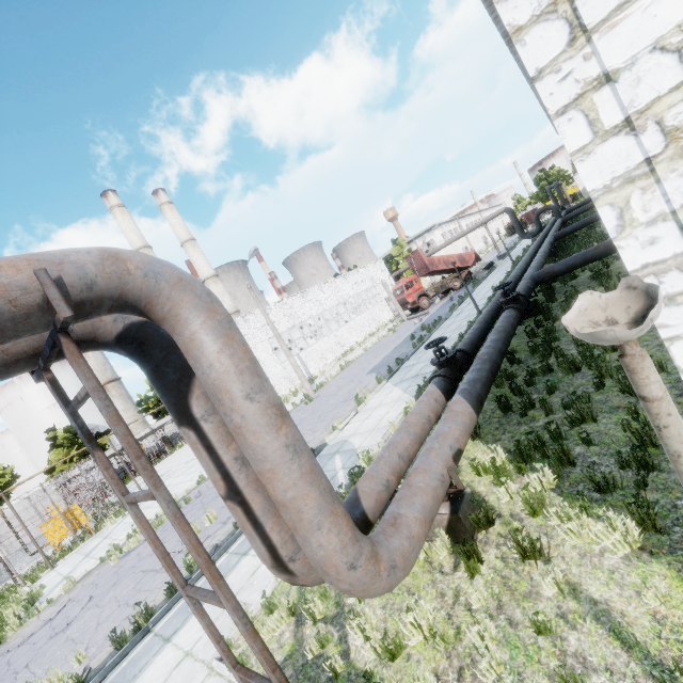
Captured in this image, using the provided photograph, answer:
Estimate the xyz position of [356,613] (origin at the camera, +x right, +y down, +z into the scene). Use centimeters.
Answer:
(21, 370, 465)

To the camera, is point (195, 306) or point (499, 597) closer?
point (195, 306)

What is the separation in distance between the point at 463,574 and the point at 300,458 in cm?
306

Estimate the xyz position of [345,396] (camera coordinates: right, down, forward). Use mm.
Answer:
(198, 2909, 18078)

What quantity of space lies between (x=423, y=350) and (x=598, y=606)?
15.2m

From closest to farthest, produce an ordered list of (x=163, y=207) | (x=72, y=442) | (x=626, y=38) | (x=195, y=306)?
(x=626, y=38)
(x=195, y=306)
(x=72, y=442)
(x=163, y=207)

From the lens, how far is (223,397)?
3.24 m

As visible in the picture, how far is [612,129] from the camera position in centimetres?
193

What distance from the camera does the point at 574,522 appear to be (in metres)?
4.07

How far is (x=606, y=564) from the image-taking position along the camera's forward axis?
3750mm

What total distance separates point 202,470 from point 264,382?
19321 millimetres

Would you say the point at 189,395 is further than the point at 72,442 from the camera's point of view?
No

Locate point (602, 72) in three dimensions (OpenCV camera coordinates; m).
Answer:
(1.43, -1.48, 1.87)

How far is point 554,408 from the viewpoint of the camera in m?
7.00

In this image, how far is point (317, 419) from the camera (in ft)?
54.3

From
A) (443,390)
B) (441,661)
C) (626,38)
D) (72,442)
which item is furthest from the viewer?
(72,442)

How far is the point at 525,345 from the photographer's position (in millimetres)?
11109

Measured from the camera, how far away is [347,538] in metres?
3.44

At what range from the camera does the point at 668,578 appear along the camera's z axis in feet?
10.9

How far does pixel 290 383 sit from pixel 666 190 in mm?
28824

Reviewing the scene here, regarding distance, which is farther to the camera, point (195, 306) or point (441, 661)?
point (441, 661)

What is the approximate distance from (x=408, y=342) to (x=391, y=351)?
1.33m

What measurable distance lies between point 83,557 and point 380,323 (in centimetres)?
3387
